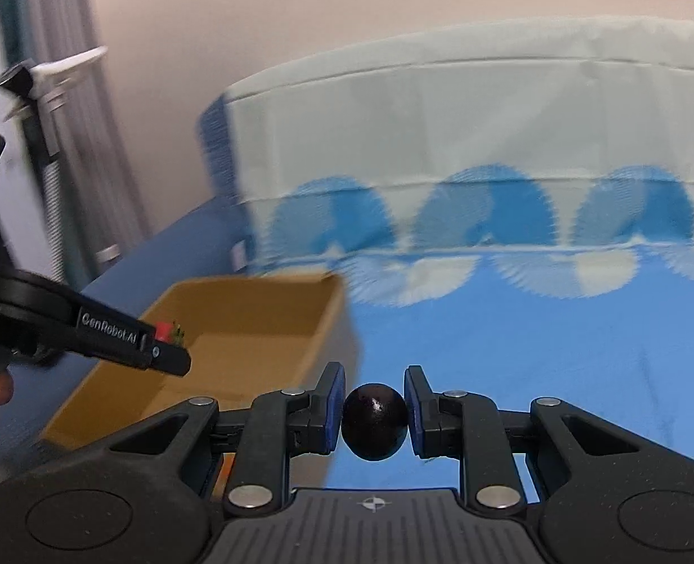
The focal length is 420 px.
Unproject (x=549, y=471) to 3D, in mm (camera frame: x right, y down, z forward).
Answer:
(39, 38, 70)

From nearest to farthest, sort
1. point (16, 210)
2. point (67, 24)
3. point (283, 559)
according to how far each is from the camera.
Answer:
point (283, 559)
point (67, 24)
point (16, 210)

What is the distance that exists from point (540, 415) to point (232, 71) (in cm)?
104.8

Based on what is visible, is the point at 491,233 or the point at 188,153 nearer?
the point at 491,233

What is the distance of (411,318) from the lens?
64.7cm

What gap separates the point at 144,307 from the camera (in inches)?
23.19

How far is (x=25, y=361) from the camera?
435mm

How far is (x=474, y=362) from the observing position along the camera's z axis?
0.529 m

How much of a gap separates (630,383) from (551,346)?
0.408 ft

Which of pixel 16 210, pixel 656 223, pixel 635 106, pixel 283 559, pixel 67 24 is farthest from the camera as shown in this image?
pixel 16 210

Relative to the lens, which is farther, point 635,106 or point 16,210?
point 16,210

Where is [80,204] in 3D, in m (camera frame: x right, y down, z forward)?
(-0.667, -0.188, 0.889)

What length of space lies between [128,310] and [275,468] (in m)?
0.593

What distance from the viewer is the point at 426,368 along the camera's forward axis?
546mm

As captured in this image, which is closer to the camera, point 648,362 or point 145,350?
point 145,350

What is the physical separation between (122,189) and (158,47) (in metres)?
0.422

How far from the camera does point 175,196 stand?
1159mm

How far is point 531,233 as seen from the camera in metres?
0.714

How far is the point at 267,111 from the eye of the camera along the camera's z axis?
787mm

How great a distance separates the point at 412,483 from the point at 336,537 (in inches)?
15.42

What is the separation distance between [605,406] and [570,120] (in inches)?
19.45

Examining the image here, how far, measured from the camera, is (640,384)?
0.405 metres

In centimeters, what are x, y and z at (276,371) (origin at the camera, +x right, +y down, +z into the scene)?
(-9.7, 12.2, 56.2)
